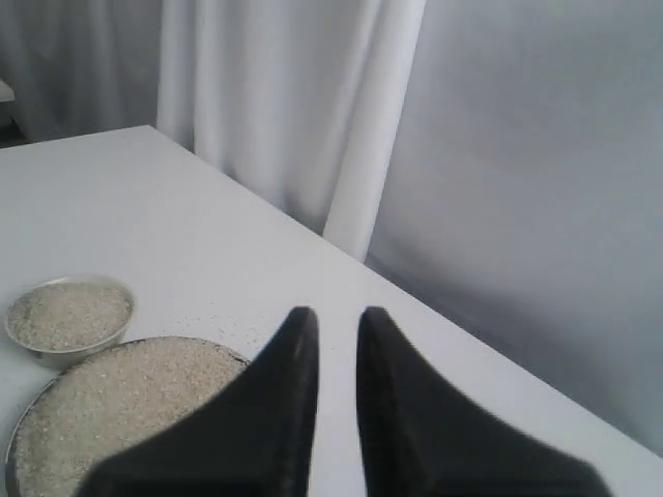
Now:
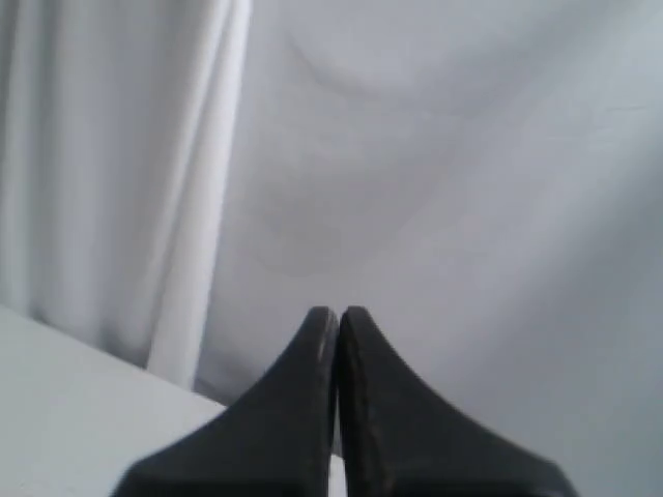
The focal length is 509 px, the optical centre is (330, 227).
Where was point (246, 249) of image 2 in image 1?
[437, 124]
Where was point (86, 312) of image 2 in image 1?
[271, 174]
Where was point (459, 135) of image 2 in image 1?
out of view
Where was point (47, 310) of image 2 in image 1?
[238, 167]
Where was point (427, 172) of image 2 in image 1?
out of view
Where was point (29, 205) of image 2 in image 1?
[227, 62]
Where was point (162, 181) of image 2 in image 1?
[355, 39]
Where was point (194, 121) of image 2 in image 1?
out of view
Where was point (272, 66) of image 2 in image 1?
out of view
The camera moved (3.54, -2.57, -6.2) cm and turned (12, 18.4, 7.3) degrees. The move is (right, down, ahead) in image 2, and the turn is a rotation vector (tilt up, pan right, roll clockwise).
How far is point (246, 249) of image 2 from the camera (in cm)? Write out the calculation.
Same point in image 1: (437, 124)
Lens distortion: small
With the camera's turn undone = (437, 124) rotated by (-12, -18.4, -7.3) degrees = (264, 231)
Shift in x = 264 - 246 = 18 px
Pixels from centre = 264 - 330 = -66 px
Depth = (focal length * move right - pixels from centre * move ahead) / shift = (509 * 3.54 - (-66) * (-6.2)) / 18 = (1801.86 - 409.2) / 18 = 1392.66 / 18 = 77.4 cm
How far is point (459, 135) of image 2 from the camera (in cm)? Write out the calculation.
Same point in image 1: out of view, so can't triangulate
Depth ≈ 60.9 cm
